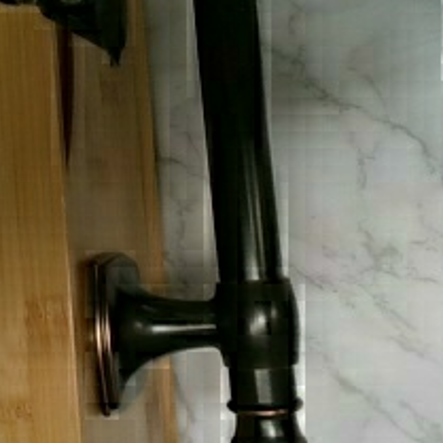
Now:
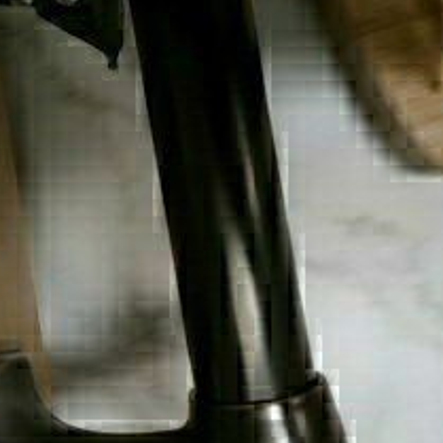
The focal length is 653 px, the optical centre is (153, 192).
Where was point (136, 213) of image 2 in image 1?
[369, 179]
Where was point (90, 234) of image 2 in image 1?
[334, 192]
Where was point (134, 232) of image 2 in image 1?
[366, 193]
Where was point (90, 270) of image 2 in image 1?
[333, 217]
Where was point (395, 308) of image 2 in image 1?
out of view
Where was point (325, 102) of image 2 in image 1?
out of view
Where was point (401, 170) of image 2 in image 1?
out of view
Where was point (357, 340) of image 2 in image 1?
out of view
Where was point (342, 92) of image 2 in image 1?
out of view
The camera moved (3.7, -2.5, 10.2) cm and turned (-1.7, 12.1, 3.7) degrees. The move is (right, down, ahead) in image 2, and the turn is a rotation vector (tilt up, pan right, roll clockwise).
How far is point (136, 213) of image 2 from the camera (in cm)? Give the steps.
Match in image 1: (369, 179)
Lens distortion: small
Without the rotation = (369, 179) rotated by (1.7, -12.1, -3.7) degrees = (222, 152)
Shift in x = 222 - 136 = 86 px
Pixels from centre = 222 - 153 = 69 px
Depth = (focal length * move right - pixels from centre * move ahead) / shift = (653 * 3.7 - 69 * 10.2) / 86 = (2416.1 - 703.8) / 86 = 1712.3 / 86 = 19.9 cm
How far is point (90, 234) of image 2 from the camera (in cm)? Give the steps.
Match in image 1: (334, 192)
Lens distortion: small
Without the rotation = (334, 192) rotated by (1.7, -12.1, -3.7) degrees = (191, 166)
Shift in x = 191 - 90 = 101 px
Pixels from centre = 191 - 153 = 38 px
Depth = (focal length * move right - pixels from centre * move ahead) / shift = (653 * 3.7 - 38 * 10.2) / 101 = (2416.1 - 387.6) / 101 = 2028.5 / 101 = 20.1 cm
